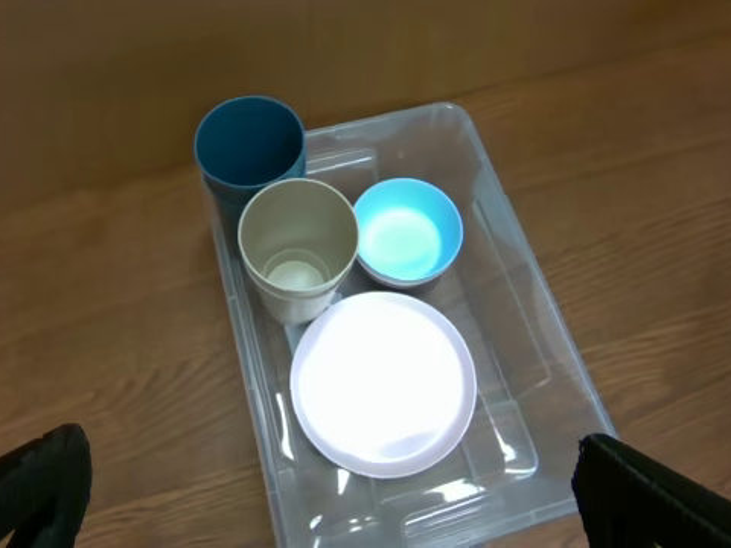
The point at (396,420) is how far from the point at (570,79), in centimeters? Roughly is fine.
54 centimeters
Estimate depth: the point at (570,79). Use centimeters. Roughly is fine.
72 centimeters
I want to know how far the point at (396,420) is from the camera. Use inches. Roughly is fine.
20 inches
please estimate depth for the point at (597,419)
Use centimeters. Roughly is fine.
41 centimeters
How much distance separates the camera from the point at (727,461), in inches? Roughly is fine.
21 inches
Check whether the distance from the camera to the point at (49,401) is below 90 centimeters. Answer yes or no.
yes
